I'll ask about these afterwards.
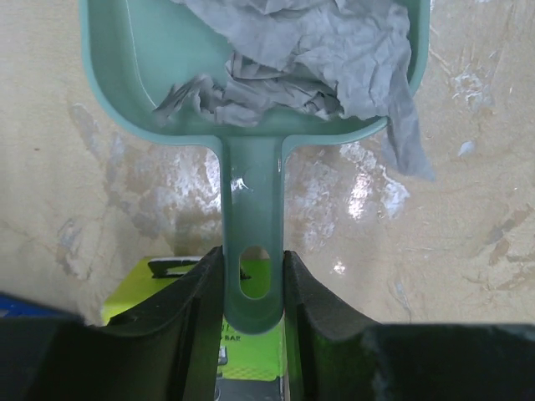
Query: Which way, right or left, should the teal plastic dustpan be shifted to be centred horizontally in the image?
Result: Right
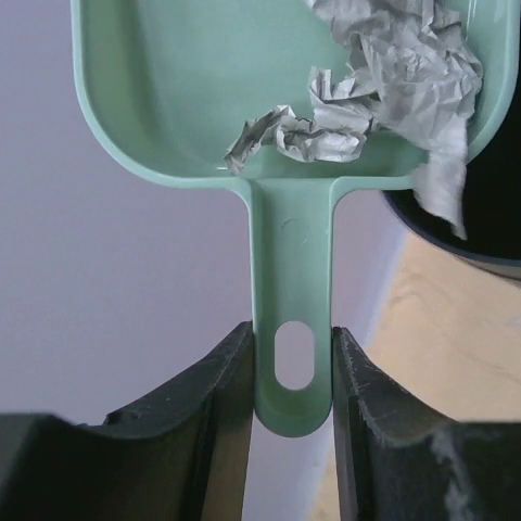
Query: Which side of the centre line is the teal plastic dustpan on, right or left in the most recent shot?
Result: Left
